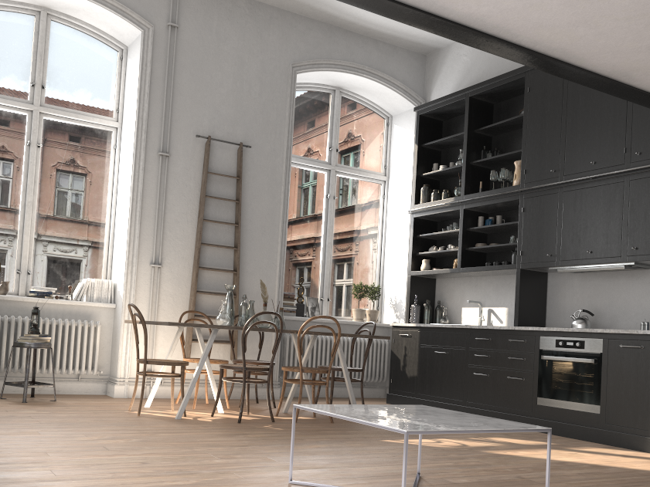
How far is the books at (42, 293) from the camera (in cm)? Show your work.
Endpoints: (29, 292), (52, 294)
Physical size ≈ 23.3 cm
Size in the image = sqrt((52 - 29)^2 + (294 - 292)^2) = 23 px
Focal length ≈ 690 px
Distance = focal length * physical size / size in the image = 690 * 23.3 / 23 = 699.0 cm
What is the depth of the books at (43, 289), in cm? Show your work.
Endpoints: (29, 289), (57, 289)
Physical size ≈ 27.4 cm
Size in the image = 57 - 29 = 28 px
Distance = focal length * physical size / size in the image = 690 * 27.4 / 28 = 675.2 cm
